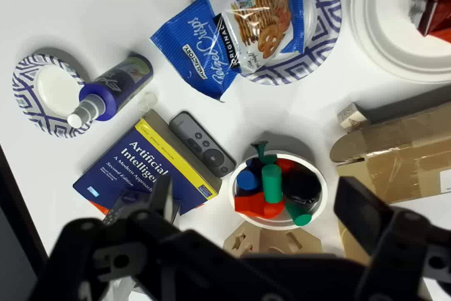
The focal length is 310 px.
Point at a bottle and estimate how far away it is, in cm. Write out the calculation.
Pixel: (106, 93)
Edges: (95, 78), (122, 106)
Span in pixels = √((122 − 95)² + (106 − 78)²) = 39 px
Actual span ≈ 4.6 cm
Depth = focal length × actual span ÷ span in pixels = 310 × 4.6 ÷ 39 = 36.6 cm
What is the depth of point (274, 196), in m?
0.482
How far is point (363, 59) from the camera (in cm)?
41.2
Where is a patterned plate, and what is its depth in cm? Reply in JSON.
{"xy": [282, 71], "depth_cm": 41.4}
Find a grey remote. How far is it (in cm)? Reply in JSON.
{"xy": [186, 128], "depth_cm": 52.3}
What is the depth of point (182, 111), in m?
0.515
